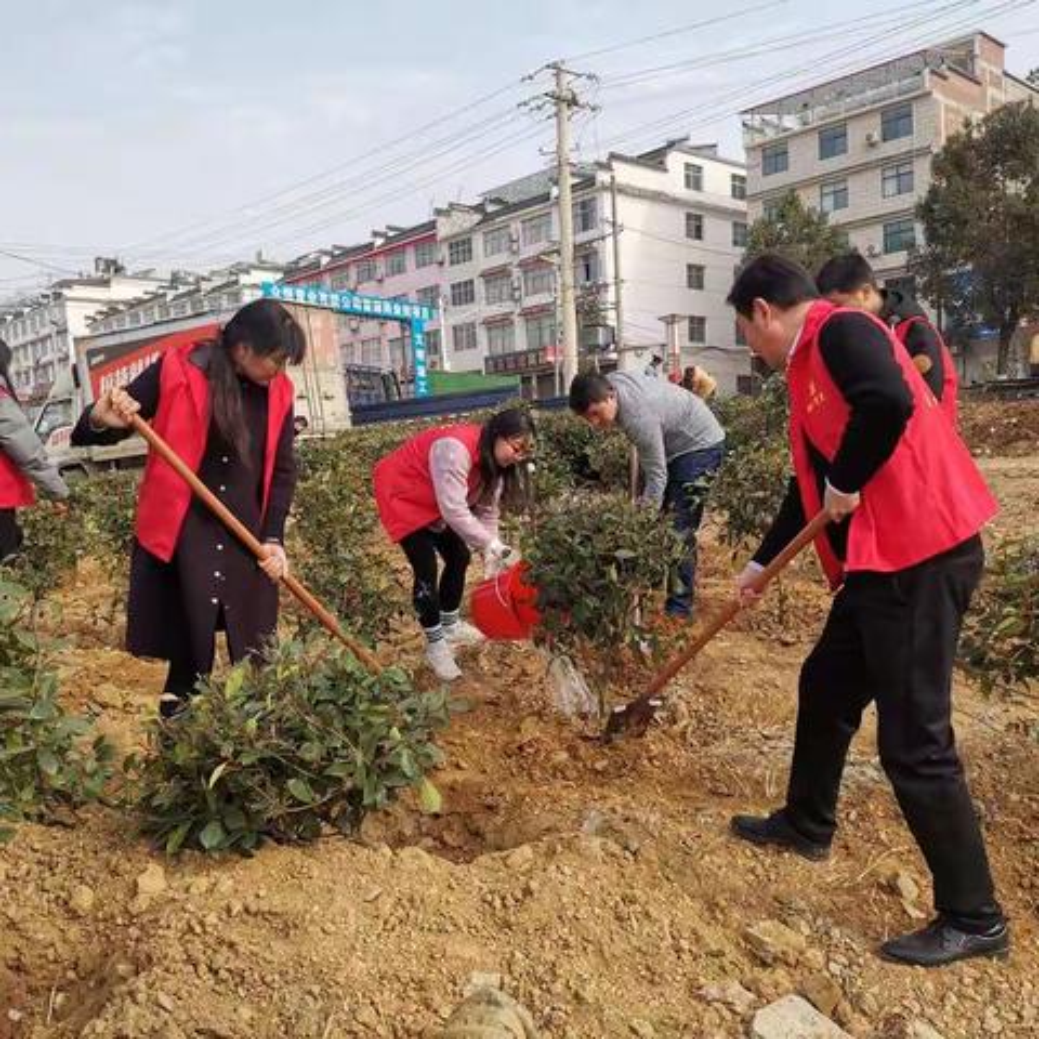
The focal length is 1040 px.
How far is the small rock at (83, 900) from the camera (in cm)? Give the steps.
Edges: (81, 884), (81, 916)
True size ≈ 7.0 cm
Size in pixels = 916 − 884 = 32 px
Distance = focal length × true size / size in pixels = 1040 × 7.0 / 32 = 227.5 cm
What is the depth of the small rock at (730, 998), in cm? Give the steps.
Edges: (700, 984), (756, 1006)
True size ≈ 12.3 cm
Size in pixels = √((756 − 700)² + (1006 − 984)²) = 60 px
Distance = focal length × true size / size in pixels = 1040 × 12.3 / 60 = 213.2 cm
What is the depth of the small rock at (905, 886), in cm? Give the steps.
Edges: (895, 875), (917, 900)
True size ≈ 8.5 cm
Size in pixels = √((917 − 895)² + (900 − 875)²) = 33 px
Distance = focal length × true size / size in pixels = 1040 × 8.5 / 33 = 267.9 cm
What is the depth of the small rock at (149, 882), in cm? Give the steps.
Edges: (152, 862), (152, 897)
True size ≈ 7.8 cm
Size in pixels = 897 − 862 = 35 px
Distance = focal length × true size / size in pixels = 1040 × 7.8 / 35 = 231.8 cm
